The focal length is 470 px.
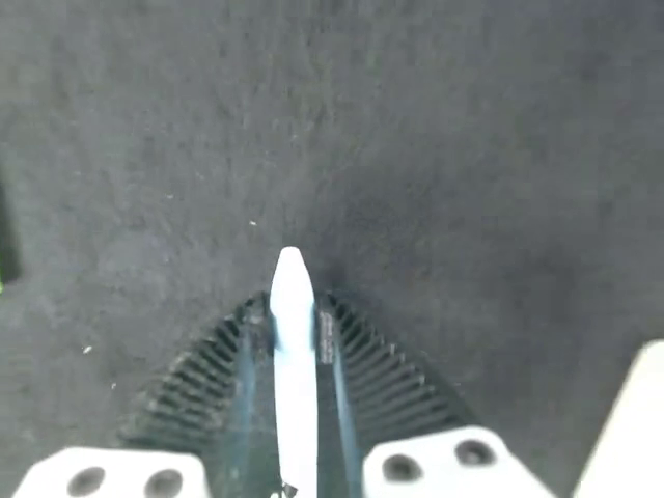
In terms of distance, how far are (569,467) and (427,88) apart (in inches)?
5.78

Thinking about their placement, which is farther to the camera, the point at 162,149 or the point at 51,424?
the point at 51,424

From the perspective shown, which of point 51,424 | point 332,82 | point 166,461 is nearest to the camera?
point 166,461

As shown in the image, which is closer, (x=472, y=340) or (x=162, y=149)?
(x=162, y=149)

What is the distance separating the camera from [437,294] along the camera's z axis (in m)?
0.14

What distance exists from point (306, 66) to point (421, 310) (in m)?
0.08

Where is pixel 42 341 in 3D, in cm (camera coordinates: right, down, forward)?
(-8.3, 2.9, 13.8)

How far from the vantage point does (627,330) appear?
15.5 cm

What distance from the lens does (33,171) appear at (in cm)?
12.0

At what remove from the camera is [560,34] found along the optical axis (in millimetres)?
121

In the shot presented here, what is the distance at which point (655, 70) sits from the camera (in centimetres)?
12.7

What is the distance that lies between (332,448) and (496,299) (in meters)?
0.07

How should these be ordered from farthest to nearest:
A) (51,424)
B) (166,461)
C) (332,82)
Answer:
(51,424) > (332,82) > (166,461)

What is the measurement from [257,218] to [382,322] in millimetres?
51

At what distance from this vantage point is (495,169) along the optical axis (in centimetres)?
13.2

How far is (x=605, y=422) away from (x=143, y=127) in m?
0.18

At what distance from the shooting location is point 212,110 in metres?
0.12

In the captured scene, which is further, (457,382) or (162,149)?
(457,382)

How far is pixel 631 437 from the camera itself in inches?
6.59

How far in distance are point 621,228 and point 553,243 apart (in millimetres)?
21

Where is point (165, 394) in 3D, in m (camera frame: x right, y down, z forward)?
(-0.031, 0.029, 0.091)

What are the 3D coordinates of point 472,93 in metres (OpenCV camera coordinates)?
(0.038, -0.039, 0.124)

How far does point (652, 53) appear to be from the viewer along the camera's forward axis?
125 millimetres
